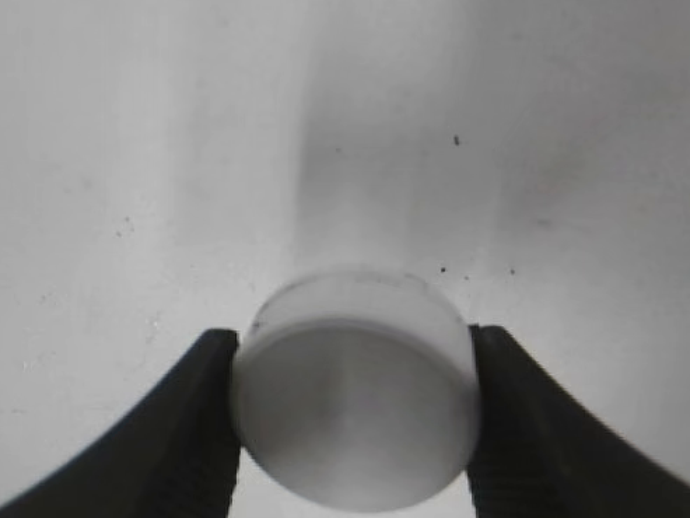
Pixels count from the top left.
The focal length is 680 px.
closer one (the spot at pixel (296, 87), the spot at pixel (486, 423)):
The spot at pixel (486, 423)
range the spot at pixel (286, 360) to the cap at pixel (356, 391):
11 mm
camera proximity the spot at pixel (65, 434) vs the cap at pixel (356, 391):
The cap at pixel (356, 391)
sensor-to-spot at pixel (286, 360) distance:
103 mm
depth to the spot at pixel (454, 359):
102 mm
Distance (the spot at pixel (244, 44), the spot at pixel (65, 434)):
111 mm
the spot at pixel (244, 44) depth from viewpoint:
143 mm
direct distance the spot at pixel (486, 423)–the spot at pixel (296, 87):
79 mm
